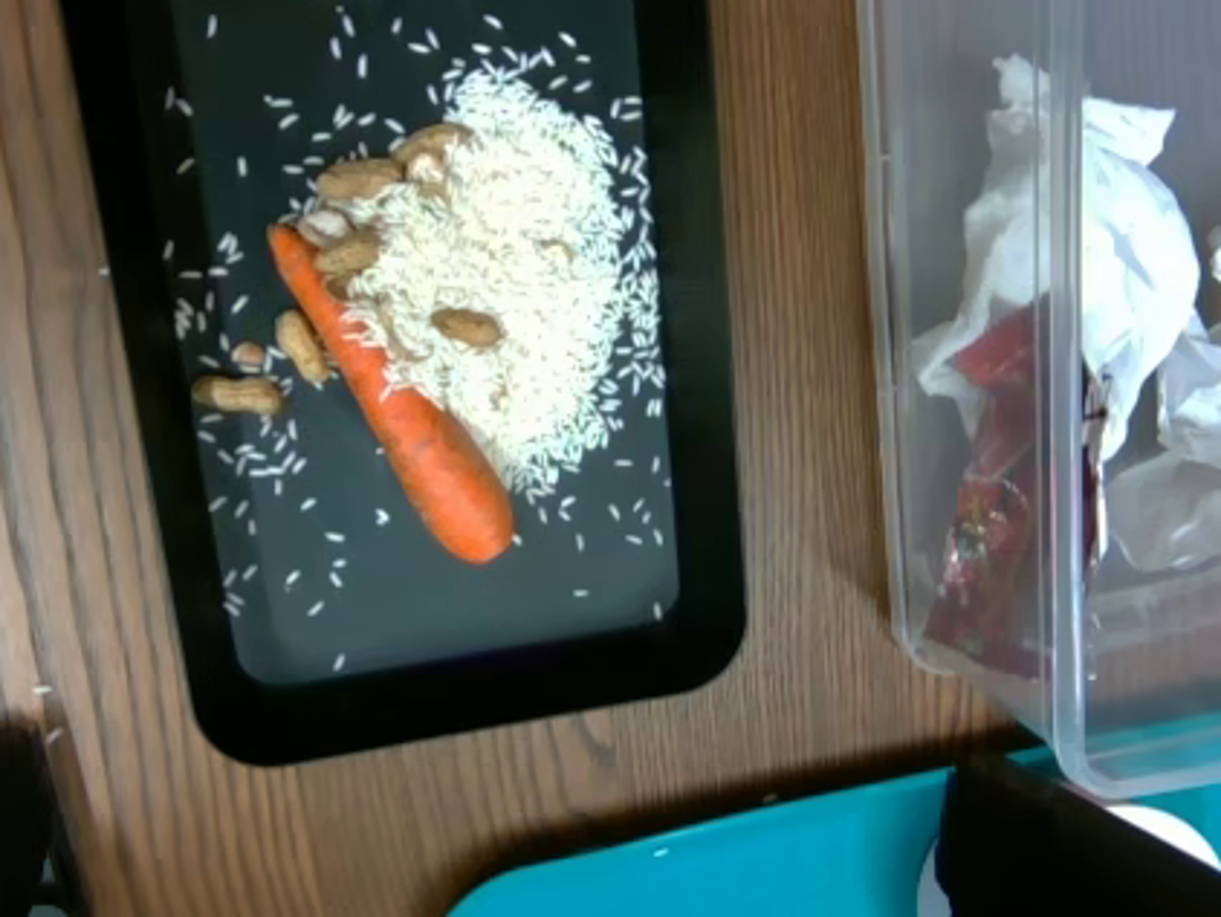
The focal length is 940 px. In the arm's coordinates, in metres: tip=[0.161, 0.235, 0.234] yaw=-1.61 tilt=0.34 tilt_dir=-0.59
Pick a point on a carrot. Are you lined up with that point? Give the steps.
Carrot: pixel (452, 487)
Spot straight below the gripper: (370, 443)
Error right in the picture ≈ 0.025 m
Error up in the picture ≈ -0.012 m
Picture right, in the arm's axes = (cos(yaw), sin(yaw)) = (cos(-1.61), sin(-1.61)) = (-0.039, -0.999)
Picture up, in the arm's axes = (-sin(yaw), cos(yaw)) = (0.999, -0.039)
Move = error right × picture right + error up × picture up = 0.025 × (-0.039, -0.999) + (-0.012) × (0.999, -0.039) = (-0.013, -0.025) m
Target = tip + move = (0.161, 0.235) + (-0.013, -0.025) = (0.148, 0.210) m
Distance to move = √((-0.013)² + (-0.025)²) = 0.028 m
Lined up (within 0.02 m)? 0.028 ≥ 0.02, so no
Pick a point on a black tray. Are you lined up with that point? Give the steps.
Black tray: pixel (441, 646)
Spot straight below the gripper: (370, 443)
Error right in the picture ≈ 0.024 m
Error up in the picture ≈ -0.076 m
Picture right, in the arm's axes = (cos(yaw), sin(yaw)) = (cos(-1.61), sin(-1.61)) = (-0.039, -0.999)
Picture up, in the arm's axes = (-sin(yaw), cos(yaw)) = (0.999, -0.039)
Move = error right × picture right + error up × picture up = 0.024 × (-0.039, -0.999) + (-0.076) × (0.999, -0.039) = (-0.077, -0.021) m
Target = tip + move = (0.161, 0.235) + (-0.077, -0.021) = (0.084, 0.214) m
Distance to move = √((-0.077)² + (-0.021)²) = 0.080 m
Lined up (within 0.02 m)? 0.080 ≥ 0.02, so no
